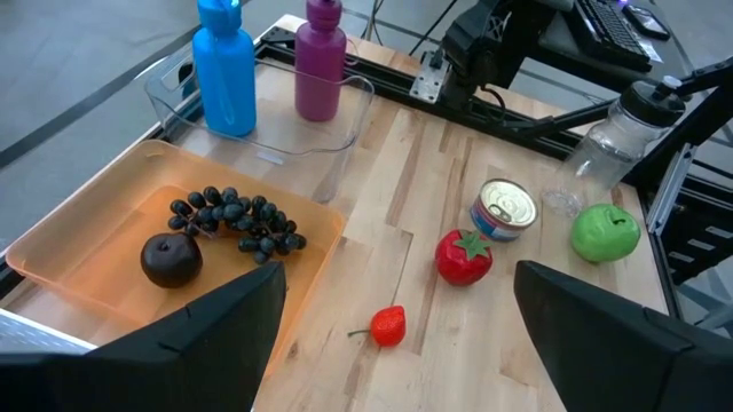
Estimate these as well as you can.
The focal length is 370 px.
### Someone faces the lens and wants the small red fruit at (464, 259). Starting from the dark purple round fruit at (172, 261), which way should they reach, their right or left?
left

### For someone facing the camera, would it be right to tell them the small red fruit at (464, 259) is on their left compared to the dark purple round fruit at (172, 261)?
yes

